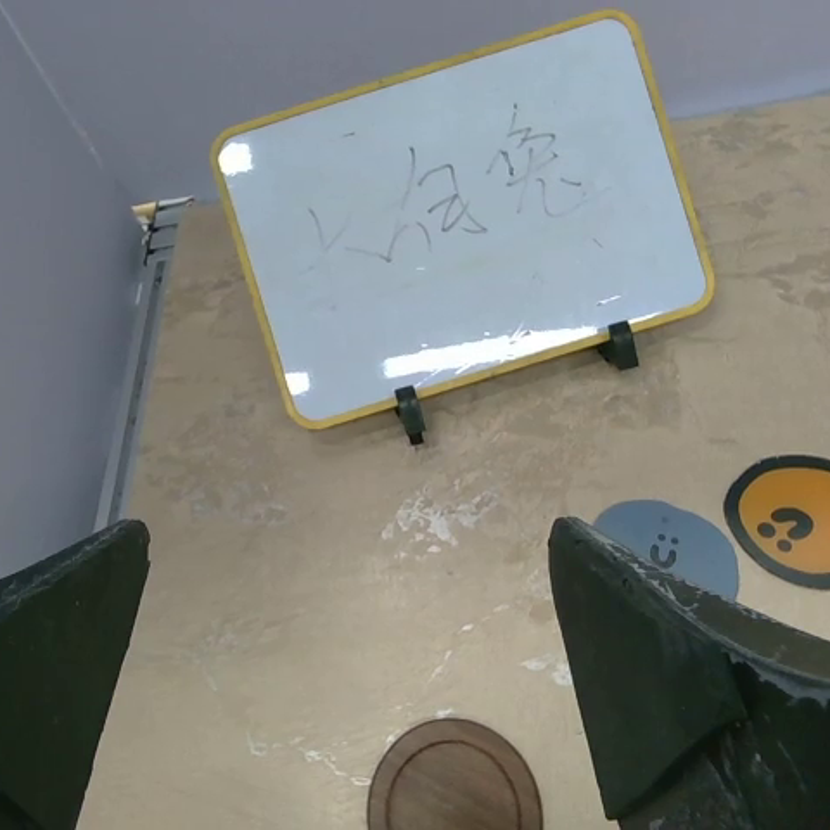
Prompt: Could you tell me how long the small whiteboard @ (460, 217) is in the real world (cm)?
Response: 29.7 centimetres

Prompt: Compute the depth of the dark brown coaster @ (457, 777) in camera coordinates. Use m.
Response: 0.352 metres

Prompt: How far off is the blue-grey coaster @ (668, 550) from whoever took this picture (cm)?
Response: 39.5 centimetres

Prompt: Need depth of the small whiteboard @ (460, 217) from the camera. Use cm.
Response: 45.0 centimetres

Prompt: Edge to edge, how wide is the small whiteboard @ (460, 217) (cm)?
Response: 21.1 centimetres

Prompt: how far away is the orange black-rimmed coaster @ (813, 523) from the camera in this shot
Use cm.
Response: 38.8 centimetres

